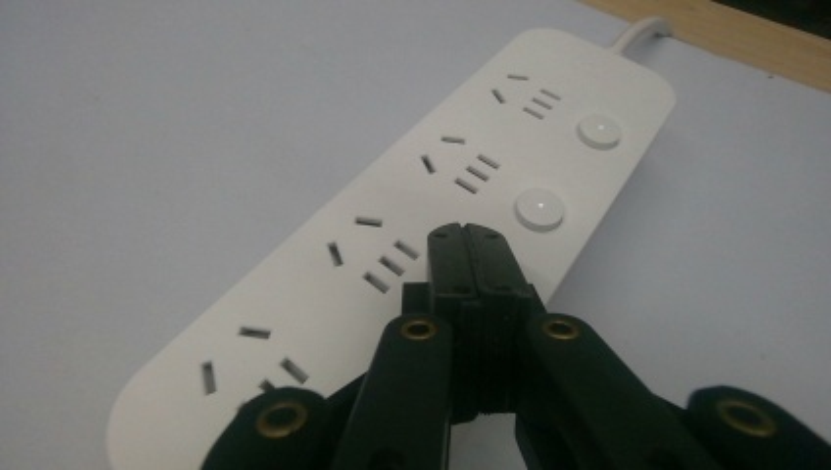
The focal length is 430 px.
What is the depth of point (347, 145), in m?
0.18
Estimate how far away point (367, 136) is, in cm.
18.5
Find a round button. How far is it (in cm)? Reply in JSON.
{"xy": [537, 206], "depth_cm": 12.6}
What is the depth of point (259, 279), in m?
0.11
